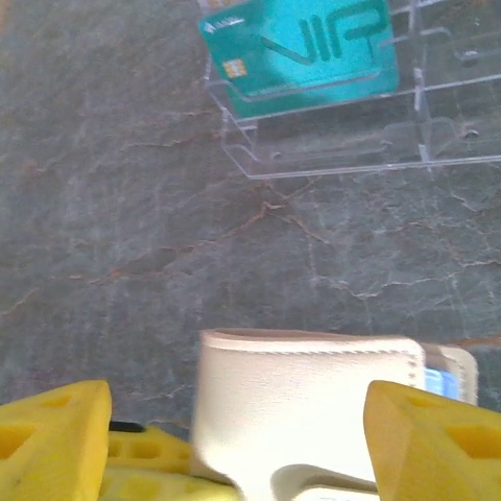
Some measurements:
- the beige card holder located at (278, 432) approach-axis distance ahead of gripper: 1.1 cm
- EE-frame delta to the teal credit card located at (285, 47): right: 2.2 cm / up: 7.3 cm / forward: 14.1 cm
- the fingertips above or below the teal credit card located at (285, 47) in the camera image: below
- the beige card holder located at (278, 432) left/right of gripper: right
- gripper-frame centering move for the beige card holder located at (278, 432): right: 1.1 cm / down: 2.4 cm
